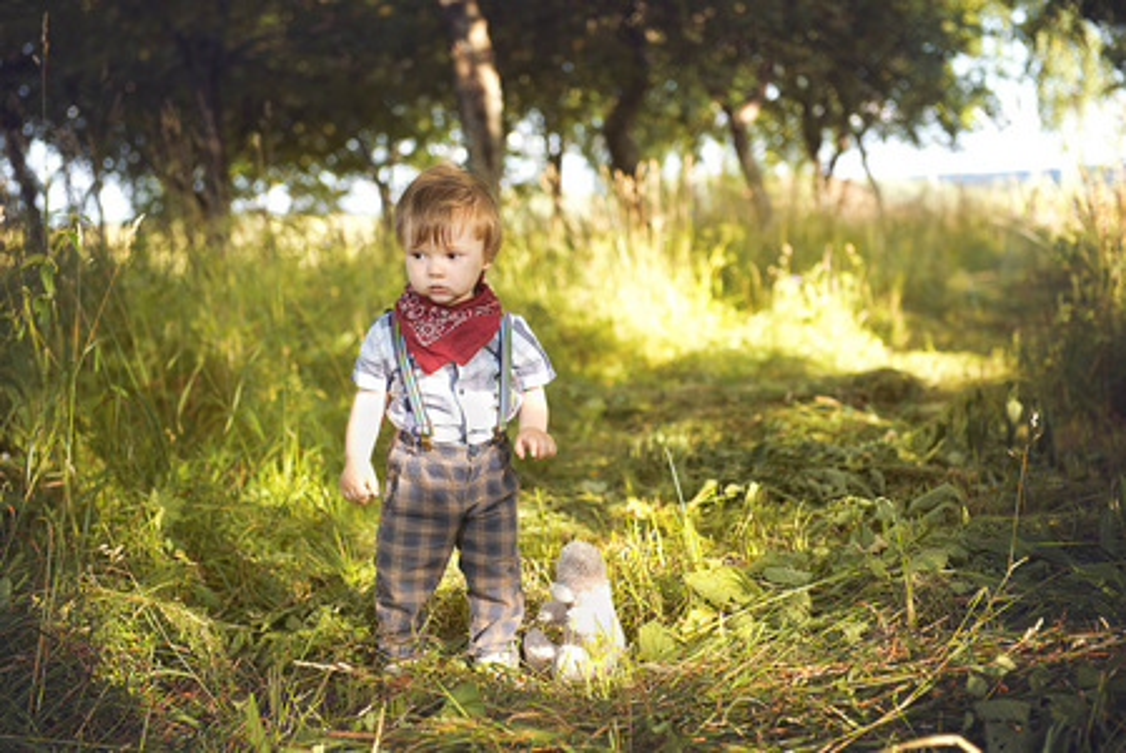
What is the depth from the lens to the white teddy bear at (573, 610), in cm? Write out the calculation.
Edges: (573, 540), (573, 681)
Physical span parallel to the image plane ≈ 32.3 cm
Apparent span = 681 - 540 = 141 px
Focal length ≈ 920 px
Distance from the camera = focal length · physical span / apparent span = 920 · 32.3 / 141 = 210.8 cm
